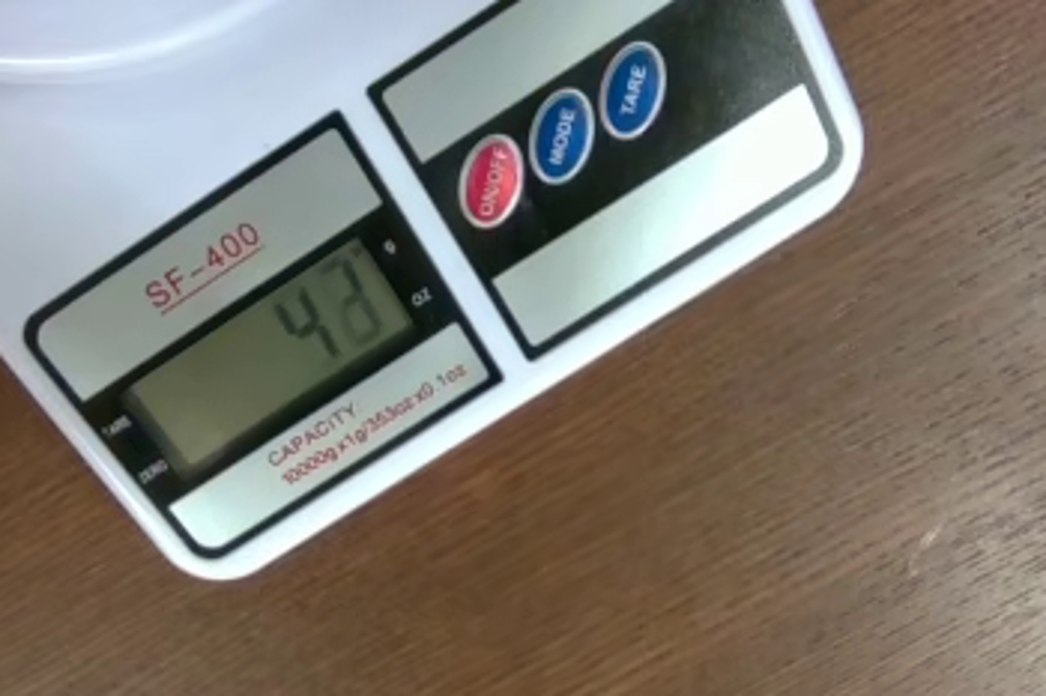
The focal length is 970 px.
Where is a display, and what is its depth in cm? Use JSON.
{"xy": [327, 318], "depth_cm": 17.6}
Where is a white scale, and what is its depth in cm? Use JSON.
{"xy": [309, 183], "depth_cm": 16.7}
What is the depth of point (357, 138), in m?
0.166
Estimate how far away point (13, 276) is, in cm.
16.7
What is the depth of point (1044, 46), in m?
0.188
